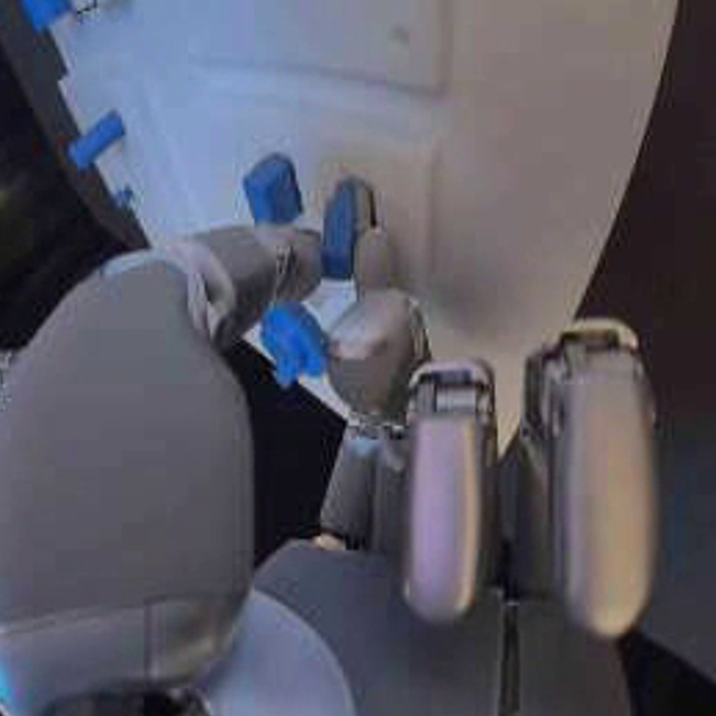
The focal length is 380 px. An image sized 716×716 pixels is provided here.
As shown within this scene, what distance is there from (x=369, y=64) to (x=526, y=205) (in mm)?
52

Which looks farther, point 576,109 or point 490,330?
point 490,330

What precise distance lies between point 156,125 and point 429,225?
0.559 ft

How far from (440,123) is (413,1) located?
0.03 metres

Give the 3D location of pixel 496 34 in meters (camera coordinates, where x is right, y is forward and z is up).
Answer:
(0.033, 0.070, 0.057)

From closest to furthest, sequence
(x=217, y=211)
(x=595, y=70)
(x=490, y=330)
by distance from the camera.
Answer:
(x=595, y=70)
(x=490, y=330)
(x=217, y=211)

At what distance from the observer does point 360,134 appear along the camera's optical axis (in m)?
0.11

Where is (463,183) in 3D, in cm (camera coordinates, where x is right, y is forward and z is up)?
(3.1, 10.1, 3.9)

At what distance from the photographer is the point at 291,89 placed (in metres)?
0.11

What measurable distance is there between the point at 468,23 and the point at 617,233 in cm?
5.5

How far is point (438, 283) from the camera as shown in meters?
0.13

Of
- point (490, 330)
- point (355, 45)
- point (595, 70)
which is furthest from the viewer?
point (490, 330)

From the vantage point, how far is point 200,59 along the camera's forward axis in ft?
0.41

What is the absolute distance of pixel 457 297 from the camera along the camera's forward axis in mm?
130

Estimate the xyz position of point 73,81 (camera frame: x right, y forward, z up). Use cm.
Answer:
(-22.5, 21.2, 18.0)

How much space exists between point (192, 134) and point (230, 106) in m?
0.05

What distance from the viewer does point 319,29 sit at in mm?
90

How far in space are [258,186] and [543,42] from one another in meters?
0.10

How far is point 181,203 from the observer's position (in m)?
0.22

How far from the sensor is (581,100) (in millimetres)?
69

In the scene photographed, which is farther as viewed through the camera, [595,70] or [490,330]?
[490,330]

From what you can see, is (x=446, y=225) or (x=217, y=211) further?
(x=217, y=211)

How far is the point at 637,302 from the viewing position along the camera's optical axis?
9.2 centimetres
